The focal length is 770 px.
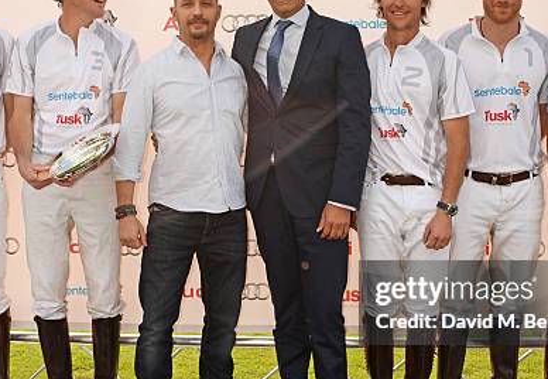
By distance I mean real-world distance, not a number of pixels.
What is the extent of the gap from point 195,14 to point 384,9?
0.72 metres

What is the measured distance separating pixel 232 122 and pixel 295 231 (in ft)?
1.57

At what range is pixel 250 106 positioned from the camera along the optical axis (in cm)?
293

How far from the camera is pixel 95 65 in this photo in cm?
307

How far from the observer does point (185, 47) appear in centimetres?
290

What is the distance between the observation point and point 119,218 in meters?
2.92

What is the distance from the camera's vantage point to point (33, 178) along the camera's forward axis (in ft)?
9.84

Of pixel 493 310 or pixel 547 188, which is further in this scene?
pixel 547 188

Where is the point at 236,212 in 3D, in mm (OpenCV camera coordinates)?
(-144, 90, 2963)

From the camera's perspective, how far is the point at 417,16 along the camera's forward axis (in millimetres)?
2914

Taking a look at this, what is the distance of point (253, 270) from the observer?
383cm

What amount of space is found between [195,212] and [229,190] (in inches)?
6.0

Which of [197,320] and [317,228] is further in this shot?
[197,320]

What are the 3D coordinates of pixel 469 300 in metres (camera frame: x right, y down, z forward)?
(0.78, 0.44, 3.04)

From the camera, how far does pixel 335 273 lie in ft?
9.44

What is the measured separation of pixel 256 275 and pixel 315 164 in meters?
1.15

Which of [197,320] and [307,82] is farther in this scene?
[197,320]

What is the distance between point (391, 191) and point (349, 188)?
8.1 inches

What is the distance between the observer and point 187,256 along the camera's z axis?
9.65 ft

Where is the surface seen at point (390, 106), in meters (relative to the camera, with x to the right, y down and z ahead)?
(0.44, -0.31, 2.90)

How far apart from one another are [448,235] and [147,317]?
1193 millimetres
